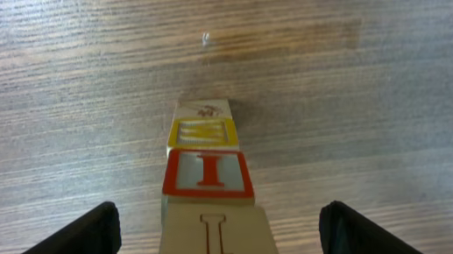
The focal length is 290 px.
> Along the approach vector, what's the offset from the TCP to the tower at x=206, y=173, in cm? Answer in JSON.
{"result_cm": 0.8}
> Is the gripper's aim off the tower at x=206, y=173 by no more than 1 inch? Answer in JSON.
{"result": true}
